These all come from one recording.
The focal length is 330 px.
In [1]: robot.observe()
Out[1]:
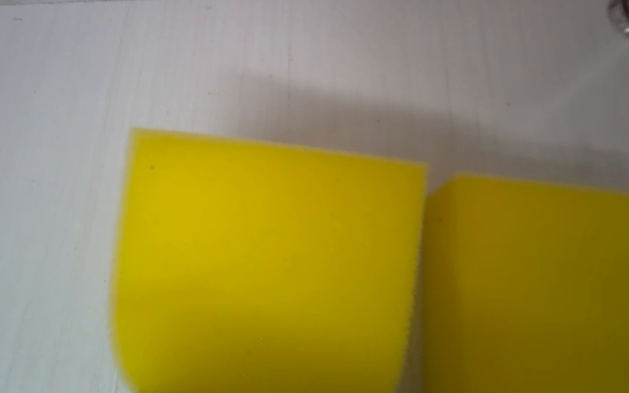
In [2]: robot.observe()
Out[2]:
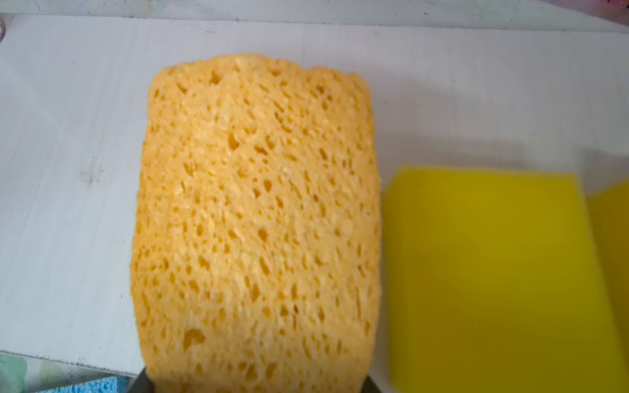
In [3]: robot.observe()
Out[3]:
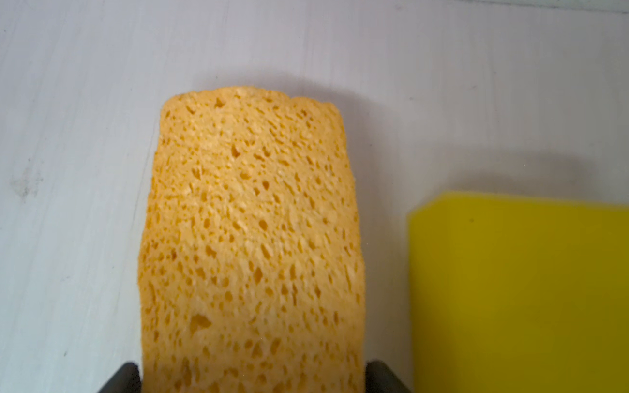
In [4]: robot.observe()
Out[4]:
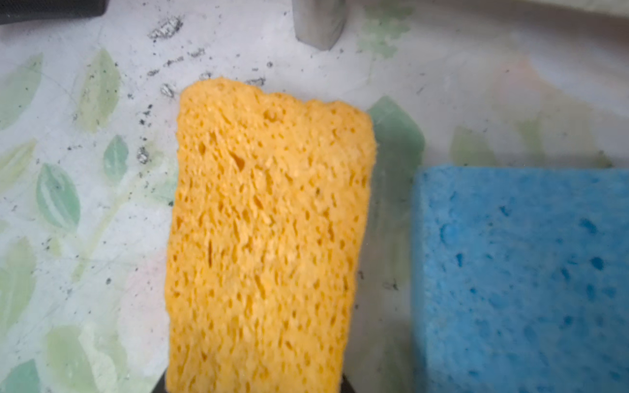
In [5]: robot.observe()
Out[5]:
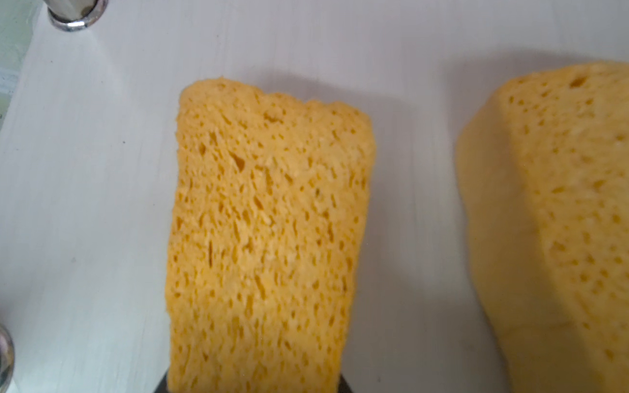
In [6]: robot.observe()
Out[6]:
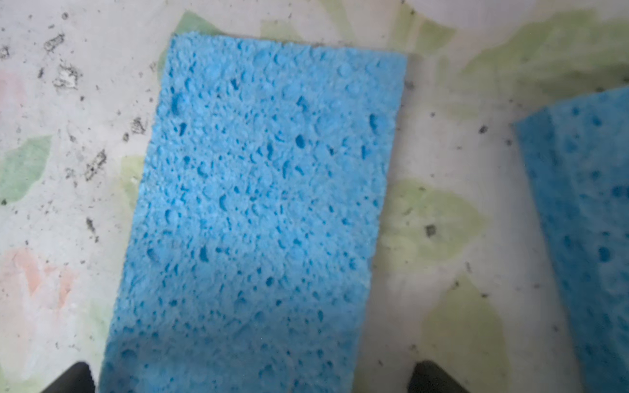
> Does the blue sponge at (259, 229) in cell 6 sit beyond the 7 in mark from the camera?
no
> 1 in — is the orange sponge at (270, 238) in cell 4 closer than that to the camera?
no
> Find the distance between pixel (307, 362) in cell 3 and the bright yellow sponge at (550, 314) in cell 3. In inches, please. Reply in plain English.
Pixel (307, 362) in cell 3 and the bright yellow sponge at (550, 314) in cell 3 sit about 2.8 in from each other.
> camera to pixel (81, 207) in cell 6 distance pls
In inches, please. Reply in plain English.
In camera coordinates, pixel (81, 207) in cell 6 has a depth of 4.3 in.
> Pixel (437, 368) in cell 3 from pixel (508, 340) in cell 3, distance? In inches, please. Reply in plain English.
As the crow flies, pixel (437, 368) in cell 3 to pixel (508, 340) in cell 3 is 0.8 in.
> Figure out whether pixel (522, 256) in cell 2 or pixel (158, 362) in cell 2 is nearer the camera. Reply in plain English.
Pixel (158, 362) in cell 2 and pixel (522, 256) in cell 2 differ in depth, and the closer of them is pixel (158, 362) in cell 2.
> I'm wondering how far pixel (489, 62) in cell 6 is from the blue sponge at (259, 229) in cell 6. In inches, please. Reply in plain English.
The 3D distance between the blue sponge at (259, 229) in cell 6 and pixel (489, 62) in cell 6 comes to 3.5 in.
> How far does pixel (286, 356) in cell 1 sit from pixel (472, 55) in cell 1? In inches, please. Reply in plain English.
The direct distance between pixel (472, 55) in cell 1 and pixel (286, 356) in cell 1 works out to 5.7 in.
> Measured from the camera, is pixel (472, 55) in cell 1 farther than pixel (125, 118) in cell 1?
yes
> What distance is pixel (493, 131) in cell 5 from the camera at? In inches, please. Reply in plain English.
From the lens, pixel (493, 131) in cell 5 is about 4.5 in away.
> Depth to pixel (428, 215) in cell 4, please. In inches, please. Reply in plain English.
The estimated depth of pixel (428, 215) in cell 4 from the camera is 4.8 in.
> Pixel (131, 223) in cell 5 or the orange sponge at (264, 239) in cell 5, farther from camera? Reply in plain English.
Seen from the camera, of pixel (131, 223) in cell 5 and the orange sponge at (264, 239) in cell 5 the further one is pixel (131, 223) in cell 5.
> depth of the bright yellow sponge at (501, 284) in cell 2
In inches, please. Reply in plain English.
The camera is separated from the bright yellow sponge at (501, 284) in cell 2 by 5.4 in.
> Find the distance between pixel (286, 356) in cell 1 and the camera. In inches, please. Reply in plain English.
Seen from the camera, pixel (286, 356) in cell 1 lies at a depth of 2.8 in.
